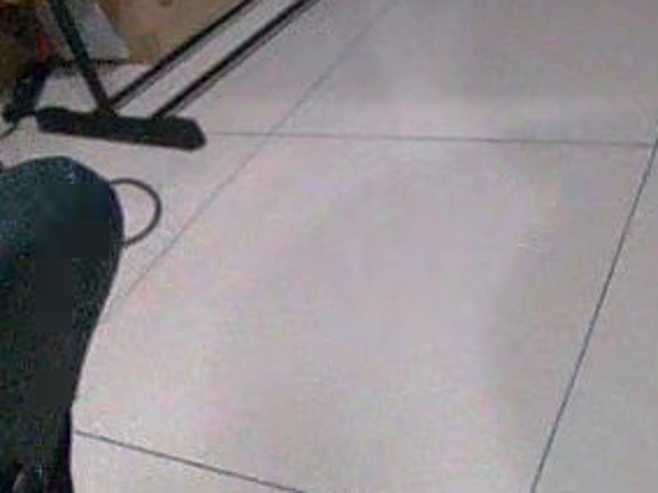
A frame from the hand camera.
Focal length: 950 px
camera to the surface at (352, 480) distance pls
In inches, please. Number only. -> 32.9
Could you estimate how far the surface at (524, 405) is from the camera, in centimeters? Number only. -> 84.5
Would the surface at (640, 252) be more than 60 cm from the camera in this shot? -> yes
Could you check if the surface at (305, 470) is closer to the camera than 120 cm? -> yes
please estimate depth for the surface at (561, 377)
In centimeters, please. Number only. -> 85.5
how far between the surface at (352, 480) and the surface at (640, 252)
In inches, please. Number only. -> 14.4
